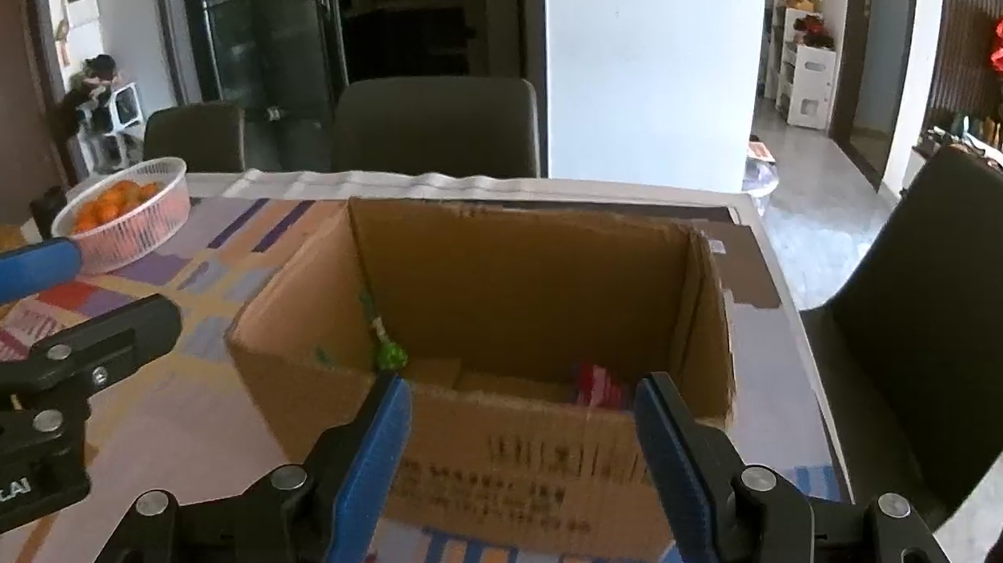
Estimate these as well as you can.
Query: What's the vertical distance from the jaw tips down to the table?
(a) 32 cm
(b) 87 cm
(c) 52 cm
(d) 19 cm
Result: d
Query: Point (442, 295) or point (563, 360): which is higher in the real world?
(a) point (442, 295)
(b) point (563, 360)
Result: a
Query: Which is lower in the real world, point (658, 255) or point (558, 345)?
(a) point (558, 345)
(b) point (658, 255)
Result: a
